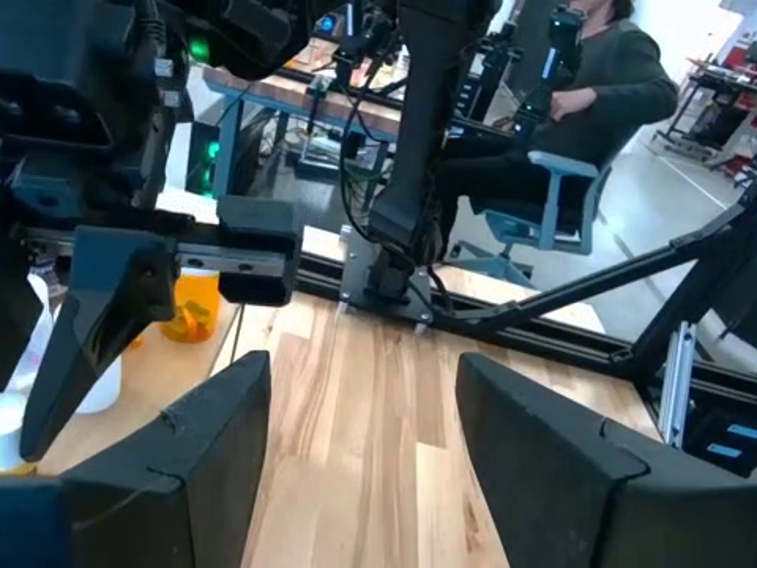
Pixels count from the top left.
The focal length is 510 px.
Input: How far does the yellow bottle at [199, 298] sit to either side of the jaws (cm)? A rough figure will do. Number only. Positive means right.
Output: -10
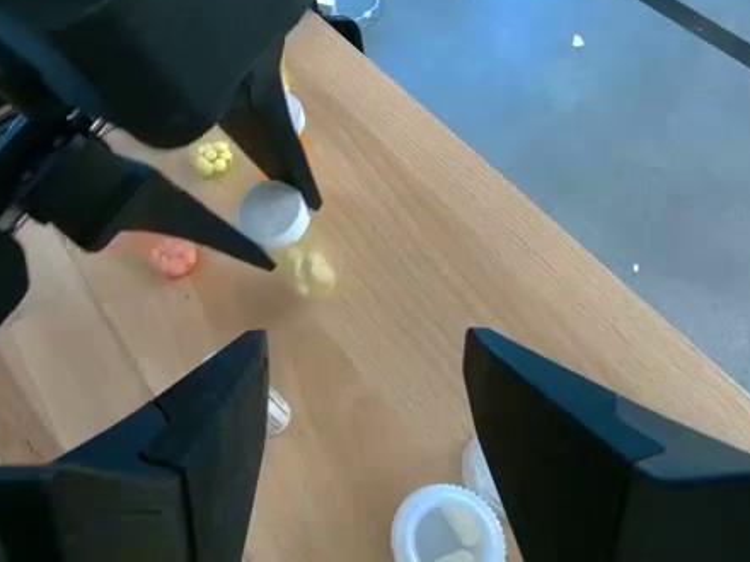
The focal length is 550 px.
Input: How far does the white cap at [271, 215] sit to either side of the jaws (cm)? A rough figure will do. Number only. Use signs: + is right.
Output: -3
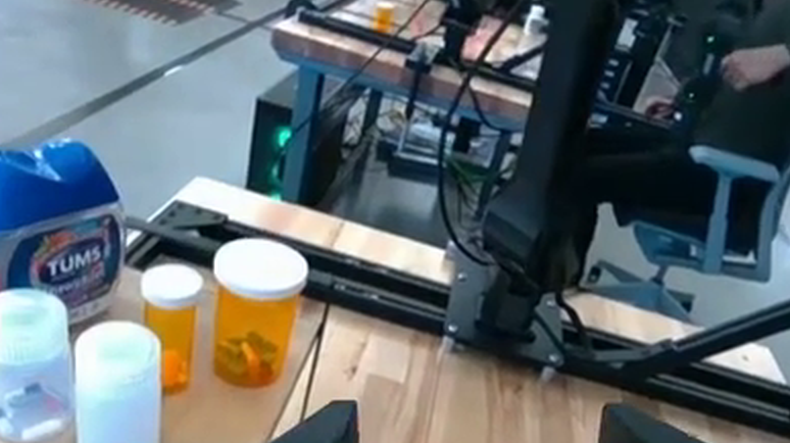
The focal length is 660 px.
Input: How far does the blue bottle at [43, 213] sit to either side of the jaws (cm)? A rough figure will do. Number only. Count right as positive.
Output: -19
